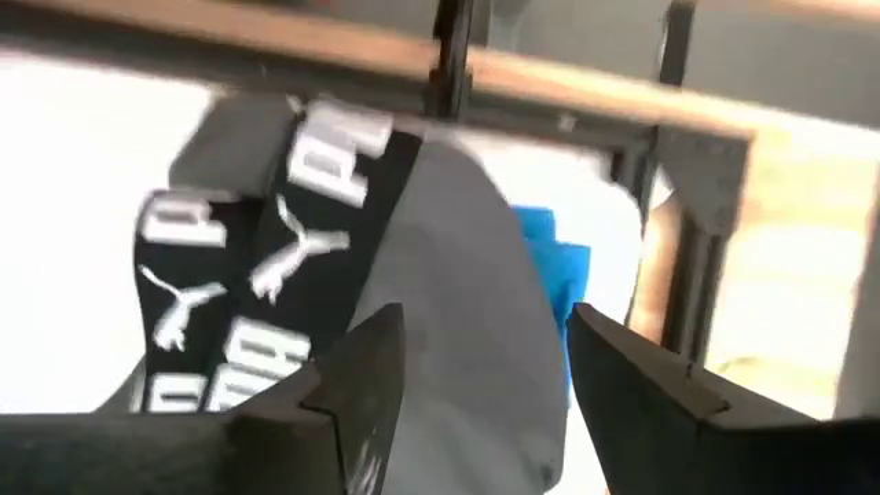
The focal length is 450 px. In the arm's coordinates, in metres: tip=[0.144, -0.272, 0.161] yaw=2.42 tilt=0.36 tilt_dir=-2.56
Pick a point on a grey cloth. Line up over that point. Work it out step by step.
Grey cloth: pixel (484, 311)
Where the gripper would land: (448, 292)
Error right in the picture ≈ 0.015 m
Error up in the picture ≈ -0.008 m
Picture right, in the arm's axes = (cos(yaw), sin(yaw)) = (cos(2.42), sin(2.42)) = (-0.751, 0.661)
Picture up, in the arm's axes = (-sin(yaw), cos(yaw)) = (-0.661, -0.751)
Move = error right * picture right + error up * picture up = 0.015 * (-0.751, 0.661) + (-0.008) * (-0.661, -0.751) = (-0.006, 0.016) m
Target = tip + move = (0.144, -0.272) + (-0.006, 0.016) = (0.138, -0.256) m
Length of the move = sqrt((-0.006)^2 + 0.016^2) = 0.017 m
Already lined up (within 0.02 m)? 0.017 < 0.02, so yes
